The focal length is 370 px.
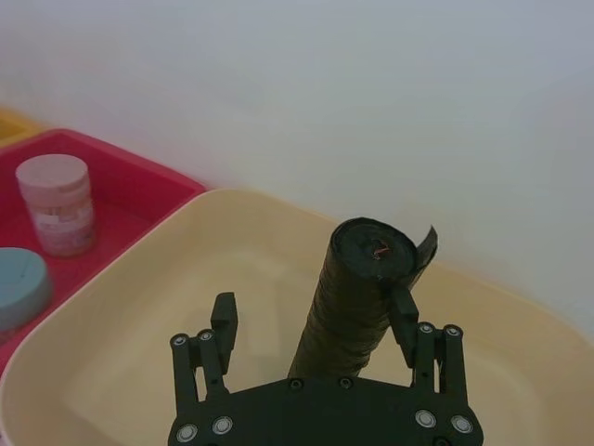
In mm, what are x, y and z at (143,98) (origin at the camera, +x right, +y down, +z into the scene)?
(-143, -115, 335)

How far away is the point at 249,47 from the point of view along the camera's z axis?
273mm

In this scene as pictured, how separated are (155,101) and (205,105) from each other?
0.054 meters

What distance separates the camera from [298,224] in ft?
1.112

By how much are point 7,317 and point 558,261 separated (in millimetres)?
376

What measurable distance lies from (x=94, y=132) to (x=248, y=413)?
1.190 feet

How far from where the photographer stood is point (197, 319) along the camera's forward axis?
31.3 cm

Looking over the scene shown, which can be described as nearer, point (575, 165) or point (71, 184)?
point (575, 165)

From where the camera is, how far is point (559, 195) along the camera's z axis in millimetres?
256

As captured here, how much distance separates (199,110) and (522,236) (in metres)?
0.288

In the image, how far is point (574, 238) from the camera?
269mm

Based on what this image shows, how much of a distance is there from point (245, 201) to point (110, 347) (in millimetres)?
162

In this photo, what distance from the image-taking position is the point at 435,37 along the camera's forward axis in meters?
0.225

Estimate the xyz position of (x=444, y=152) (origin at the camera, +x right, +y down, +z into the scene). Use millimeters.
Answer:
(105, -50, 263)

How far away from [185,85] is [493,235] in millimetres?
285

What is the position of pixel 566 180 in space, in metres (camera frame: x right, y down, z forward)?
(0.185, -0.029, 0.249)

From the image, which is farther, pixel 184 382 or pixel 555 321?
pixel 555 321

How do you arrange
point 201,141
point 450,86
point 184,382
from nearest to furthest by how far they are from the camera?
point 184,382, point 450,86, point 201,141

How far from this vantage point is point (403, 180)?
0.933ft

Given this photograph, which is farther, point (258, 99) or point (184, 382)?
point (258, 99)

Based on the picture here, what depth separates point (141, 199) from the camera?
0.369 metres

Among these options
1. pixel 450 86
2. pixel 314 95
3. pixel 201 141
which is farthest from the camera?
pixel 201 141

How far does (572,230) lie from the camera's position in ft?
0.875
